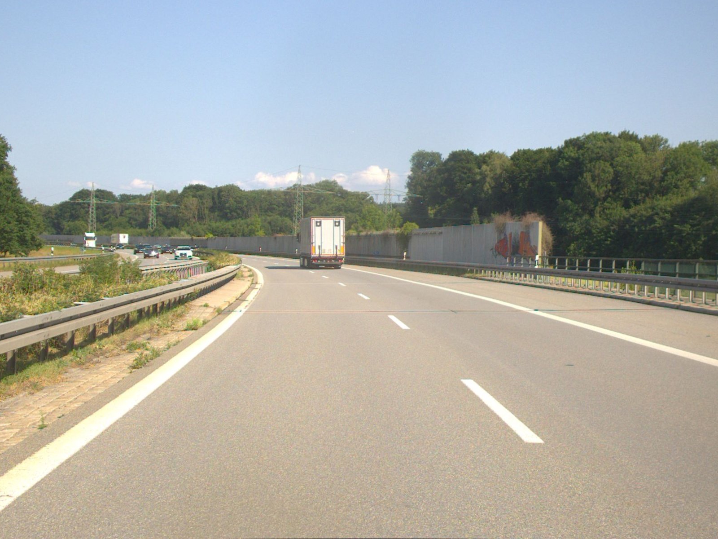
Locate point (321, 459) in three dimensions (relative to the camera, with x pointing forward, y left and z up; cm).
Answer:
(1124, 28, -138)

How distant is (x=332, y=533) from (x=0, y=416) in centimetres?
682

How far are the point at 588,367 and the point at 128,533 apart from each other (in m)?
12.5

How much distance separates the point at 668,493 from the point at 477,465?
66.2 inches

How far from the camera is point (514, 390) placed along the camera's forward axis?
16.8 m

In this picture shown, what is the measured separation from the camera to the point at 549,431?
12.9 m

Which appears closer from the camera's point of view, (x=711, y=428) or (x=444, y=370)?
(x=711, y=428)

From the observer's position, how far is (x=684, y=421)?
1382 centimetres

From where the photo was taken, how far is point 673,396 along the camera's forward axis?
1608cm

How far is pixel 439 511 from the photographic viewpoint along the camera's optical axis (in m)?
9.07

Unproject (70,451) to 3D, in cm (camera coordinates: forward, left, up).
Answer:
(1165, 219, -137)

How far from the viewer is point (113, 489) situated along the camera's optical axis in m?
9.79

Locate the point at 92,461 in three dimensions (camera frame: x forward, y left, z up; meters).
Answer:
(11.11, 1.92, -1.38)

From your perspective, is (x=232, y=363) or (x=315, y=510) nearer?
(x=315, y=510)

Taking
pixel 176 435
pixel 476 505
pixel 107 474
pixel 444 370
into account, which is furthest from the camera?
pixel 444 370

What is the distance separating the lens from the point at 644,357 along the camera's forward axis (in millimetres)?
22032

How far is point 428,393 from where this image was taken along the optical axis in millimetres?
16404

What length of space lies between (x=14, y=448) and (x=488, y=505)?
14.3ft

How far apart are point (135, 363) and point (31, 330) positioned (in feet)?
15.9

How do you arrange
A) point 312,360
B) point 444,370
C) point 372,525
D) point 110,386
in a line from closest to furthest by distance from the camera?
point 372,525 < point 110,386 < point 444,370 < point 312,360

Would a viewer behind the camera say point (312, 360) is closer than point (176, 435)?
No

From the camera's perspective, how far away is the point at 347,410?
47.9ft

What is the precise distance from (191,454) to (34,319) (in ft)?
15.1
